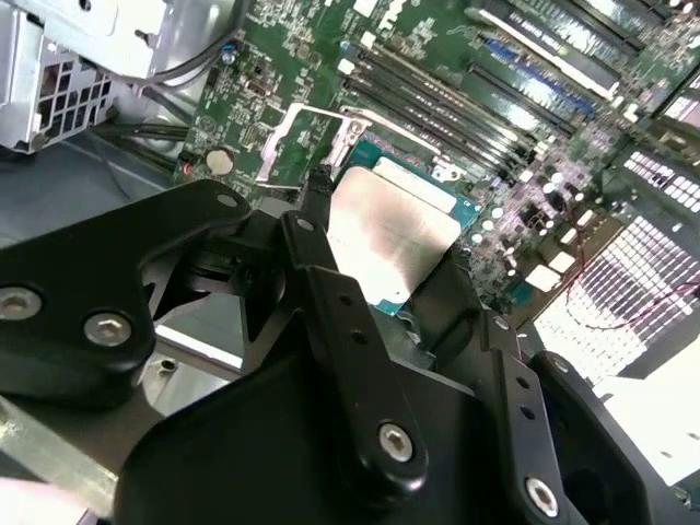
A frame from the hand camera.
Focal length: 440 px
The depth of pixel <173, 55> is 30.9 cm.
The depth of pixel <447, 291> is 13.8 cm.
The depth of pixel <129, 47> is 22.0 cm.
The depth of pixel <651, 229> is 28.5 cm.
